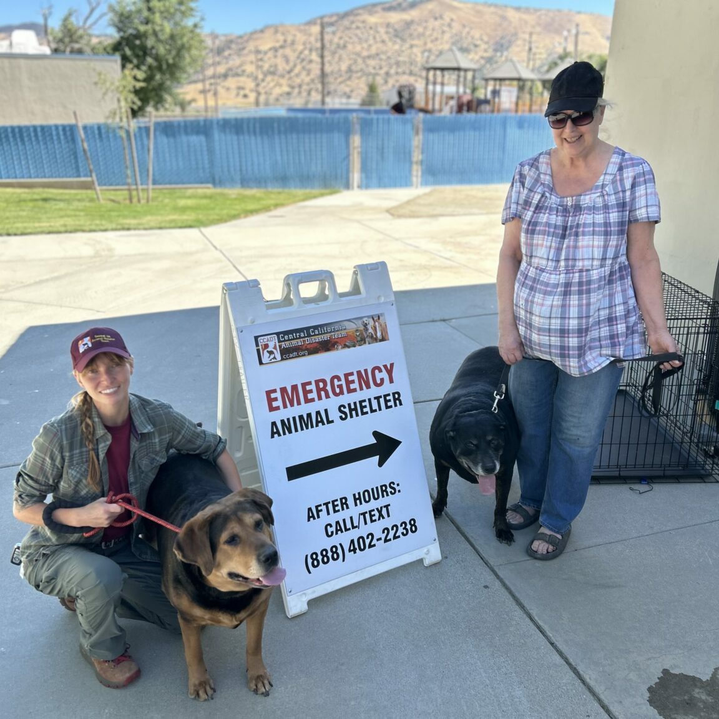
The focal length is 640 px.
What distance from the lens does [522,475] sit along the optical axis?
11.1 ft

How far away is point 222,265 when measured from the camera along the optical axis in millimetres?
8828

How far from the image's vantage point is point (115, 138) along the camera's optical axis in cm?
1728

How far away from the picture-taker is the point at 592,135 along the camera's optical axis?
99.7 inches

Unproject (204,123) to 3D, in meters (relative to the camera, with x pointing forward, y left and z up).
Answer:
(17.86, 4.30, 6.55)

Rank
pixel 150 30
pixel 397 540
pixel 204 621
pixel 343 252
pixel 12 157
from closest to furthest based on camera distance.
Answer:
pixel 204 621, pixel 397 540, pixel 343 252, pixel 12 157, pixel 150 30

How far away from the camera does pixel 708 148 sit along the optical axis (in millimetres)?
3943

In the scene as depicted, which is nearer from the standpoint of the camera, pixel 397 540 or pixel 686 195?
pixel 397 540

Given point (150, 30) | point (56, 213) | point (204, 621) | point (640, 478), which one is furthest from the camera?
point (150, 30)

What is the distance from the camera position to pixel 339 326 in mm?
2795

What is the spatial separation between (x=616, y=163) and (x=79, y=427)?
2.28 meters

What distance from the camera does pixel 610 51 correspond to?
4.86m

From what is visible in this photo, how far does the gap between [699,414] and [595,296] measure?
67.5 inches

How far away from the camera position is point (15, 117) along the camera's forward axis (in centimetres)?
2281

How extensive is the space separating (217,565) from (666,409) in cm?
331

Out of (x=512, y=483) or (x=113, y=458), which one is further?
(x=512, y=483)

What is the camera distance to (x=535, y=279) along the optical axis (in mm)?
2756

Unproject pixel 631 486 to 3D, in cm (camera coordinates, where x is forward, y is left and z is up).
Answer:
(369, -156, -73)

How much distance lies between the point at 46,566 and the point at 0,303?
566 centimetres

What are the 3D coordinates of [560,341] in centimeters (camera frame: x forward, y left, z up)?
(271, -84, 8)

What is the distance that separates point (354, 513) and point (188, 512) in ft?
2.54

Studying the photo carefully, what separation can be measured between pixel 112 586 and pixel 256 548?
0.69m

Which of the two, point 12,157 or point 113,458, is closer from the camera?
point 113,458
